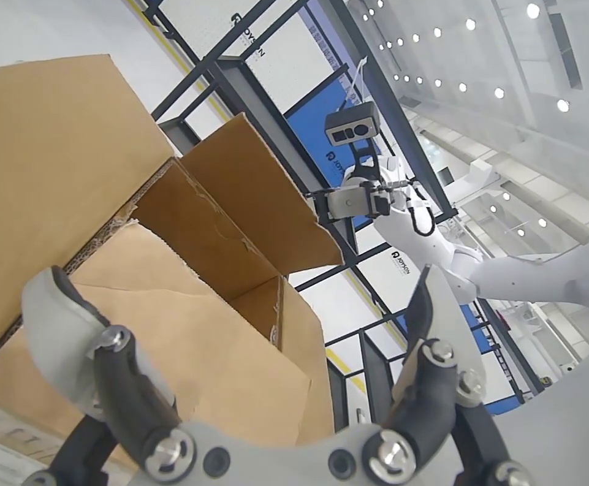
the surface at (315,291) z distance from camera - 268.2 centimeters
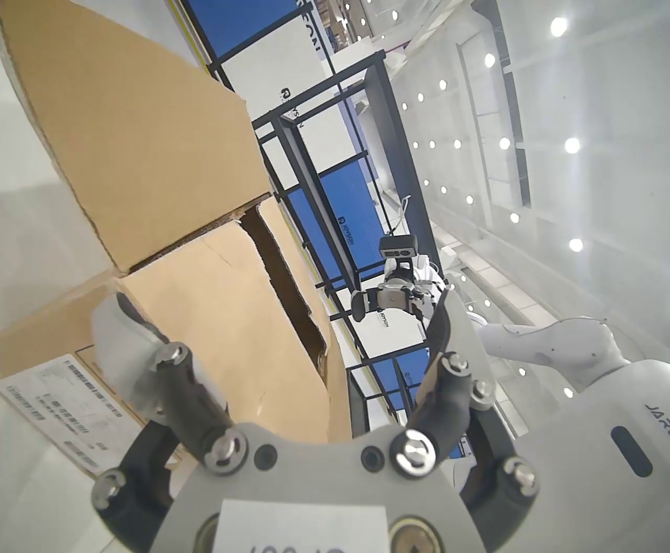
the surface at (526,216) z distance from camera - 459.6 centimeters
